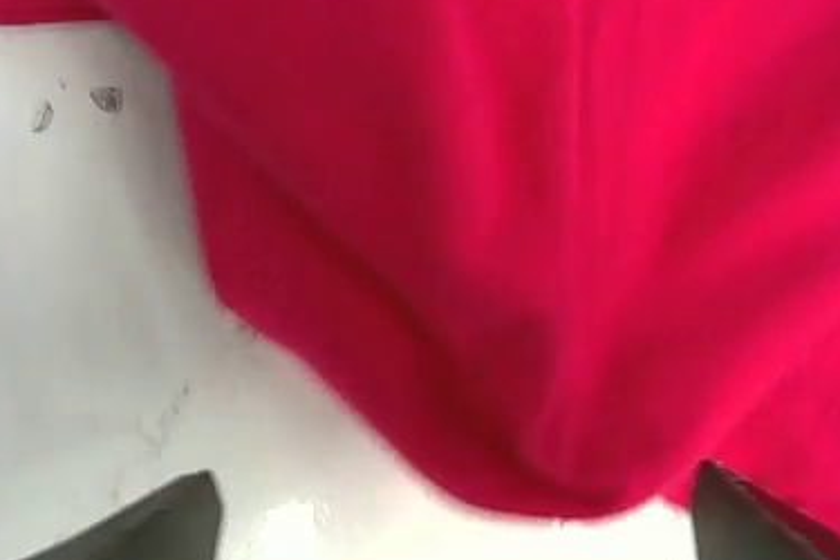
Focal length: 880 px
- Is the red cloth at (630, 164) on the gripper's right or left side?
= right
- Estimate the distance between the camera and the red cloth at (630, 164). In inches, please. A rough figure will do.
= 8
